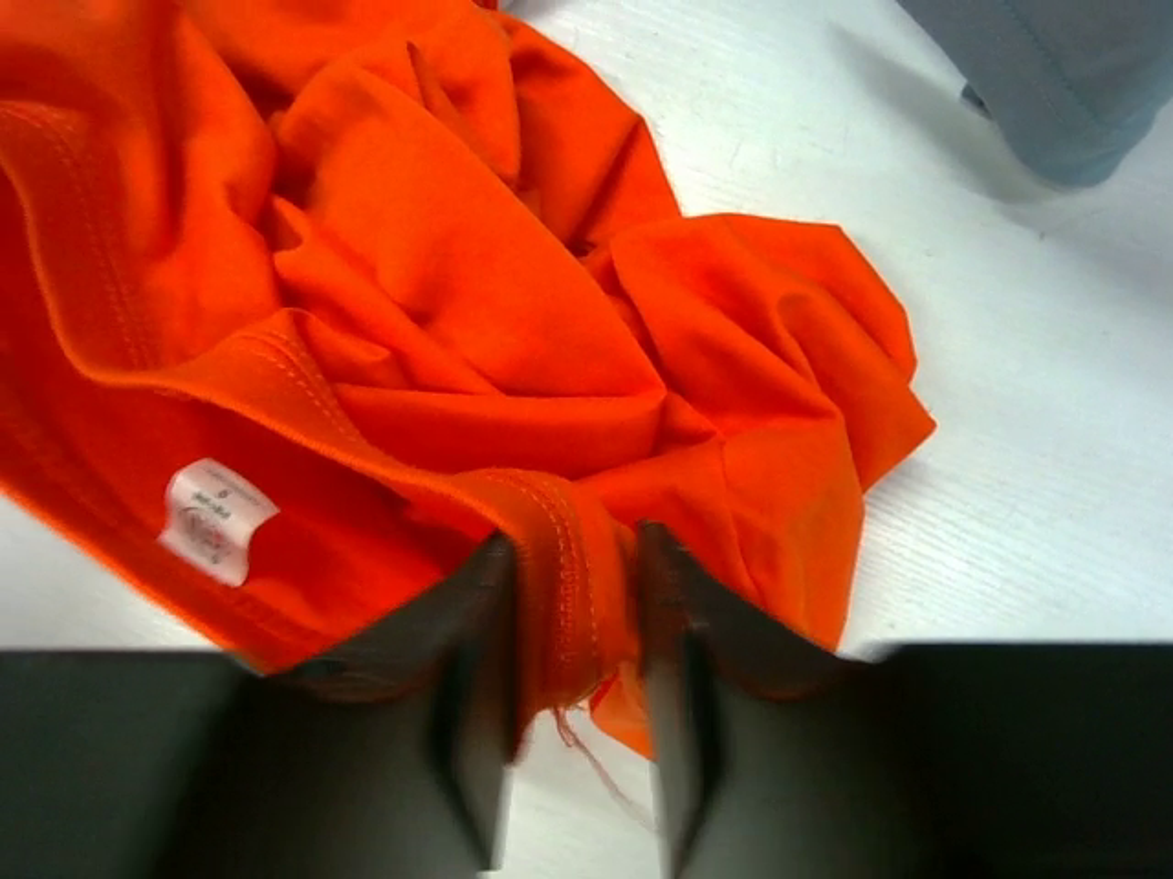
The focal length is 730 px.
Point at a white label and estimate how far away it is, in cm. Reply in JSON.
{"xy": [217, 508], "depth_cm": 16.4}
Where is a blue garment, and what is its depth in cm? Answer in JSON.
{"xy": [1073, 74], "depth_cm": 18.8}
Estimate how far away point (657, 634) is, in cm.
10.4
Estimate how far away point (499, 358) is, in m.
0.19
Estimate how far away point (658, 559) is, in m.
0.12
